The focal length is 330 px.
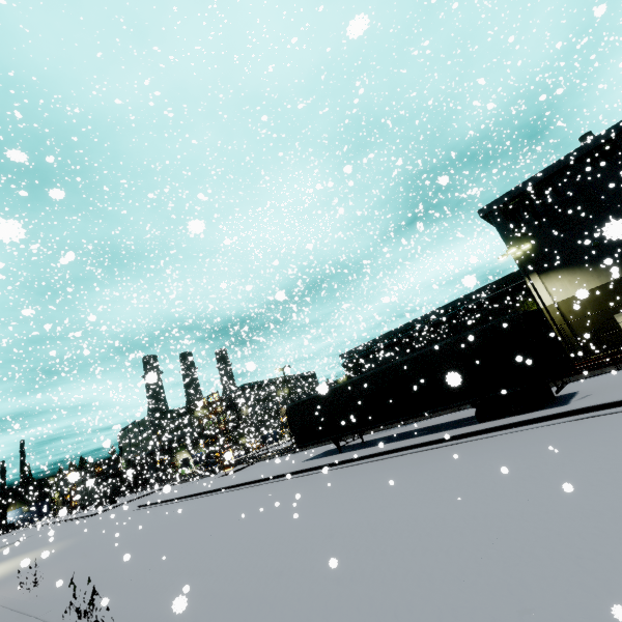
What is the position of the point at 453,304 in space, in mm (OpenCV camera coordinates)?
(18703, -881, 43145)

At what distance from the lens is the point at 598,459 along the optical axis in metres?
6.84

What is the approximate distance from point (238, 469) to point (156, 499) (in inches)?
311

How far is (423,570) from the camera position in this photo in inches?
199

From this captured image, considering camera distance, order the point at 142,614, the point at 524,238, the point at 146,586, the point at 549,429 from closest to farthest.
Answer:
the point at 142,614 → the point at 146,586 → the point at 549,429 → the point at 524,238

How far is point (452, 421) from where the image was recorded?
17.1 m

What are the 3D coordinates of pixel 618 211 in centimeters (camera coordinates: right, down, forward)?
(2418, -778, 2561)

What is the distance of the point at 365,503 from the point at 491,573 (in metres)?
5.36

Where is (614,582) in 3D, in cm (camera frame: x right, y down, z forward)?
(325, 290, 355)

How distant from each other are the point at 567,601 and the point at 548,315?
89.6ft

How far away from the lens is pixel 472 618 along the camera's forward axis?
376 centimetres

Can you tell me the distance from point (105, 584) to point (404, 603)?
1042cm

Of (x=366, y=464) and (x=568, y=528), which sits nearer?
(x=568, y=528)

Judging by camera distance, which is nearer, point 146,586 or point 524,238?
point 146,586

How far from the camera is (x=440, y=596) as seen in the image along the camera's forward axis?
14.1ft

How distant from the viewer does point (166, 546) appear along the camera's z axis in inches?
485

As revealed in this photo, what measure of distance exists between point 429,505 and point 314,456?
1586 cm

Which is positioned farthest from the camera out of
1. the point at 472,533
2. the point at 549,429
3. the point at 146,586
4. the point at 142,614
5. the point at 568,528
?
the point at 549,429

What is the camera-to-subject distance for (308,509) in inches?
424

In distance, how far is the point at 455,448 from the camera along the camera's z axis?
1220 centimetres

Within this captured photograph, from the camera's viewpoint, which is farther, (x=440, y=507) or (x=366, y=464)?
(x=366, y=464)

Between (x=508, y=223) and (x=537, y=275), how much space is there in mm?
5611

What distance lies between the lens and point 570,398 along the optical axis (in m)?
12.6
